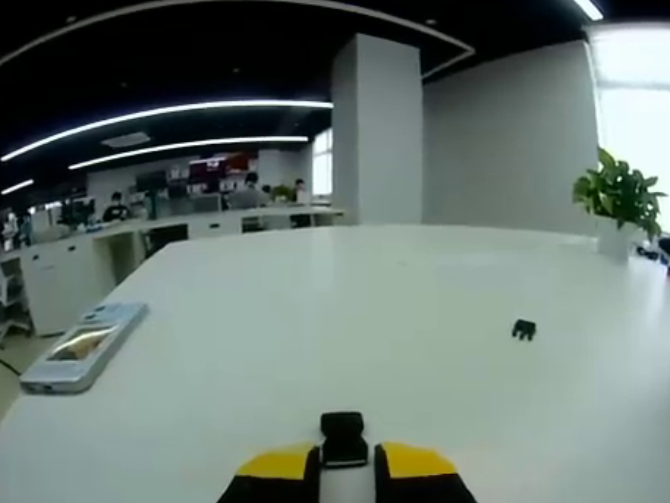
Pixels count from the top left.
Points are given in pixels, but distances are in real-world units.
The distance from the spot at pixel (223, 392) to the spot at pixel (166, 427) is 38mm.
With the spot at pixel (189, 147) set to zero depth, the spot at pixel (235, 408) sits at -5124mm.
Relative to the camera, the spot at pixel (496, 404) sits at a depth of 124mm.
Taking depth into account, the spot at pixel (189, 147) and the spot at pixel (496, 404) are 6236mm apart.
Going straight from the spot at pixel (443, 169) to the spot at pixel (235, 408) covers 3530mm.
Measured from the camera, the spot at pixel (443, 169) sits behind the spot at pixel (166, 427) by 3156mm.
